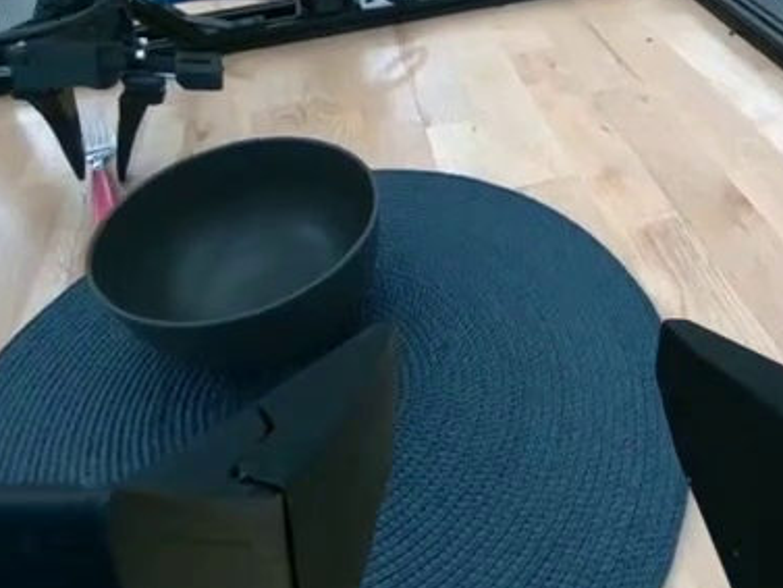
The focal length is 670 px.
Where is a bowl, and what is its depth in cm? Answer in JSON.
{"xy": [231, 262], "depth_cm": 40.0}
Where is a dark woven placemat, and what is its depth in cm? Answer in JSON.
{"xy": [530, 512], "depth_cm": 28.8}
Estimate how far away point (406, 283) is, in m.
0.402
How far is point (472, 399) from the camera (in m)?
0.334
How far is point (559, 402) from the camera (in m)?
0.328
